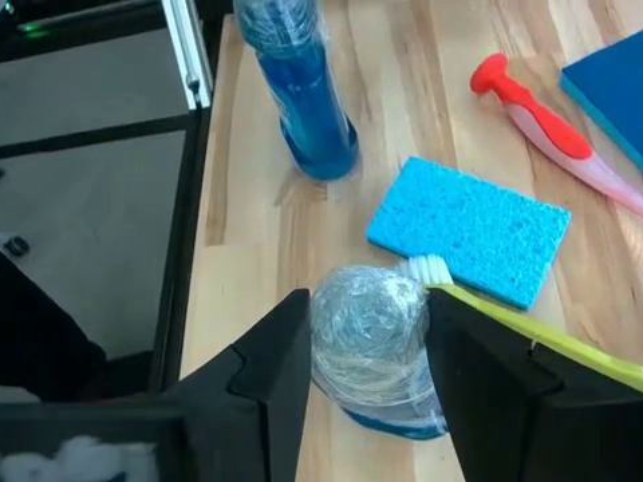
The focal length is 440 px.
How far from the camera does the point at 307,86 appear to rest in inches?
9.00

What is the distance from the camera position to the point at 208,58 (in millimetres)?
386

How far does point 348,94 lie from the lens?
334 mm

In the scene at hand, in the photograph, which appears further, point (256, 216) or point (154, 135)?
point (154, 135)

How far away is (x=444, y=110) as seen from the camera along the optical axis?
307 millimetres

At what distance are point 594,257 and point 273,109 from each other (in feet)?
0.809

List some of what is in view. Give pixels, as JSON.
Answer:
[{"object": "yellow brush", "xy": [560, 340]}]

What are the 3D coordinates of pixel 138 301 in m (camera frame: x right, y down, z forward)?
(-0.495, 0.165, 1.197)

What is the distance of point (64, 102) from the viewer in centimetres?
162.6

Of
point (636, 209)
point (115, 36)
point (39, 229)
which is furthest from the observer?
point (39, 229)

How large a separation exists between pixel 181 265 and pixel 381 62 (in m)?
0.216

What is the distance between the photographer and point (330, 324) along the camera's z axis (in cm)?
10.8

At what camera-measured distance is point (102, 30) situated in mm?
432

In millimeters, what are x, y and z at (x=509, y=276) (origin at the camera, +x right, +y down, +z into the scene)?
(105, 20, 239)

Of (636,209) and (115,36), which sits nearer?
(636,209)

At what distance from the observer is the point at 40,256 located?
135.0 cm

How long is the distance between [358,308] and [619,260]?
0.208 m

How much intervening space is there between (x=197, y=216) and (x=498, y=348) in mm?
277
